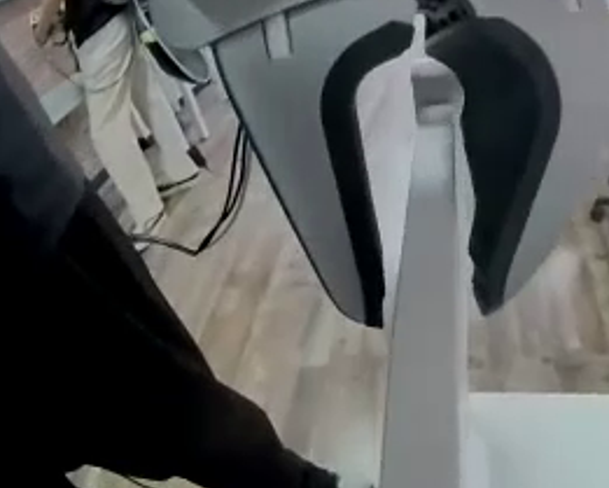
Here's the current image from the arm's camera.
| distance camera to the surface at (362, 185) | 0.102m. |
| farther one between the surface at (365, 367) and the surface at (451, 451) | The surface at (365, 367). |
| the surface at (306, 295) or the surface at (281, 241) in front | The surface at (306, 295). |
